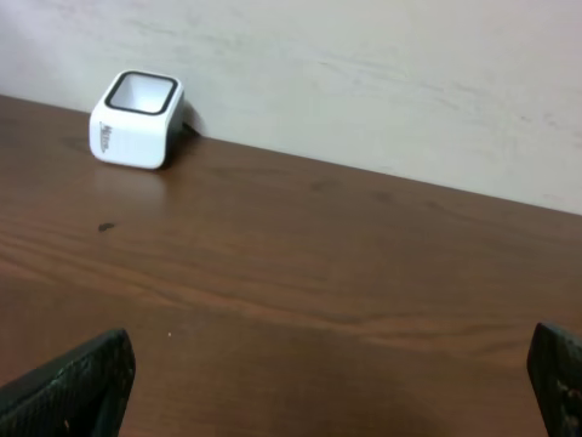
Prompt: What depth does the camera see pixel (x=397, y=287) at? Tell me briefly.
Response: Relative to the camera, pixel (x=397, y=287) sits at a depth of 38 centimetres.

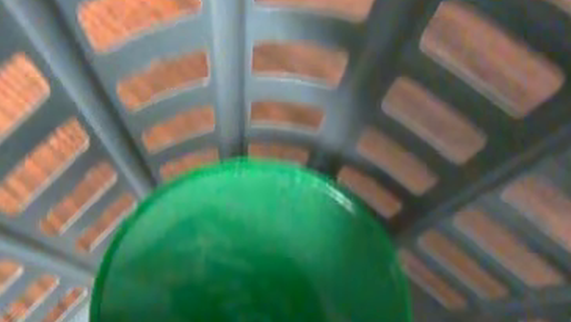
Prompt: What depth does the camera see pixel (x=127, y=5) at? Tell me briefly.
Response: Relative to the camera, pixel (x=127, y=5) sits at a depth of 25 centimetres.

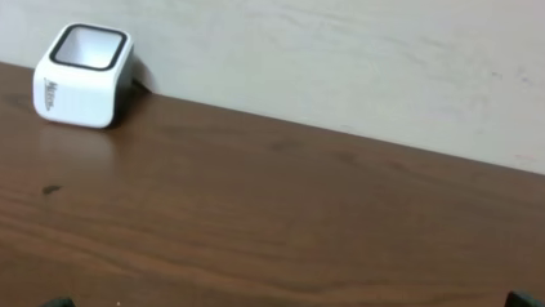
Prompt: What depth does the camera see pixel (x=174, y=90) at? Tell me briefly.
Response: Relative to the camera, pixel (x=174, y=90) sits at a depth of 62 centimetres.

